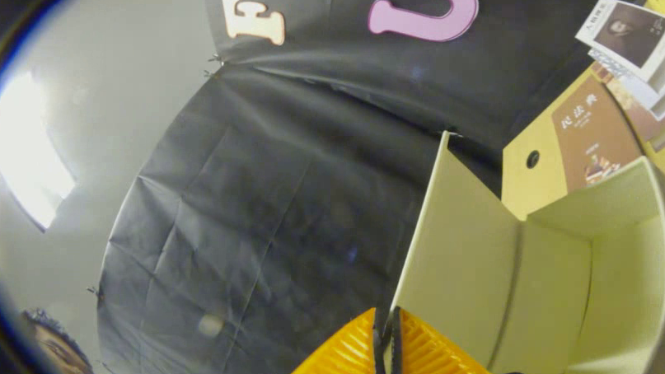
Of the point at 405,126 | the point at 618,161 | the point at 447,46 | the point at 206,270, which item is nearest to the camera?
the point at 618,161

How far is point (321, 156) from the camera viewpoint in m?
0.935

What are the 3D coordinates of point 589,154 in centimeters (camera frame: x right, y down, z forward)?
(45.3, -8.2, 32.0)

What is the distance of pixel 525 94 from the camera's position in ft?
2.149

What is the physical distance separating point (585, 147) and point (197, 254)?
43.80 inches

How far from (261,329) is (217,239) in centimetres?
36.3

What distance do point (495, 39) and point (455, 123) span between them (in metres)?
0.424

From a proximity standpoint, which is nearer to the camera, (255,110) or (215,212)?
(215,212)

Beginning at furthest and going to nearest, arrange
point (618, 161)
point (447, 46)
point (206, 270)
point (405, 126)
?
point (405, 126) → point (206, 270) → point (447, 46) → point (618, 161)

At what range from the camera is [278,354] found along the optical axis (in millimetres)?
684

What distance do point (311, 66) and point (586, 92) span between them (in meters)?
0.950

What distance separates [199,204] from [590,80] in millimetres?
1212

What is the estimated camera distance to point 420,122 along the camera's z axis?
965mm

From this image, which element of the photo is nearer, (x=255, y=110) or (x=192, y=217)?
(x=192, y=217)

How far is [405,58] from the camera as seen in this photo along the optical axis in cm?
78.4

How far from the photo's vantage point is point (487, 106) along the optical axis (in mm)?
781

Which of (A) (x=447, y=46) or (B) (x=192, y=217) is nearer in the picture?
(A) (x=447, y=46)

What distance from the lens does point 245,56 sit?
1085 mm

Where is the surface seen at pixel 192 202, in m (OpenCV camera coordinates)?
(-0.519, 0.052, 0.898)

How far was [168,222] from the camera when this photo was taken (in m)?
0.873

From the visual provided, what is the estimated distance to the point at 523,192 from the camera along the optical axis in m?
0.595

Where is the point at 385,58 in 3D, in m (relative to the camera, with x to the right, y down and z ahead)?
(0.155, -0.510, 0.819)

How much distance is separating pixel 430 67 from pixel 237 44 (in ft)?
2.820
